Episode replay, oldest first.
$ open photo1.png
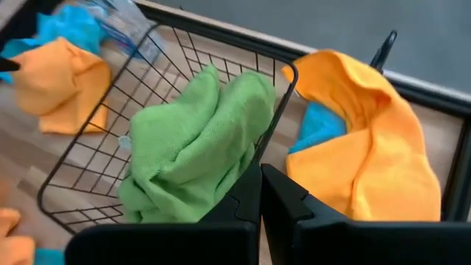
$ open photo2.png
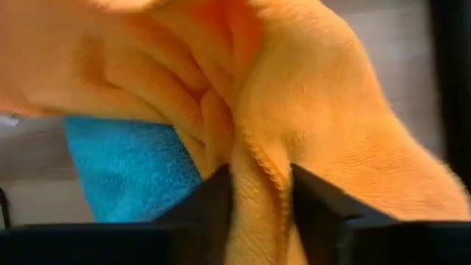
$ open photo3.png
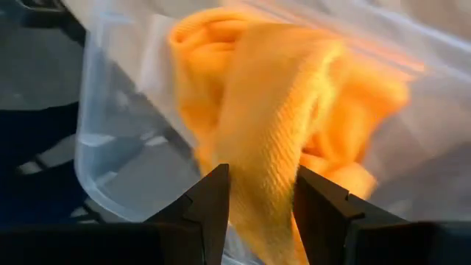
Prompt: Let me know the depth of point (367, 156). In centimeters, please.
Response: approx. 28.4 cm

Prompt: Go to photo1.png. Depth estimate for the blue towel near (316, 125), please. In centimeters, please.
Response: approx. 35.3 cm

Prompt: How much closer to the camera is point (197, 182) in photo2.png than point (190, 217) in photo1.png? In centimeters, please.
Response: 14.6 cm

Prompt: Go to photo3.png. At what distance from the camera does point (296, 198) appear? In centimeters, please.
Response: approx. 9.4 cm

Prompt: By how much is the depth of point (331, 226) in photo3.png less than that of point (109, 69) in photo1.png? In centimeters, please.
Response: 40.8 cm

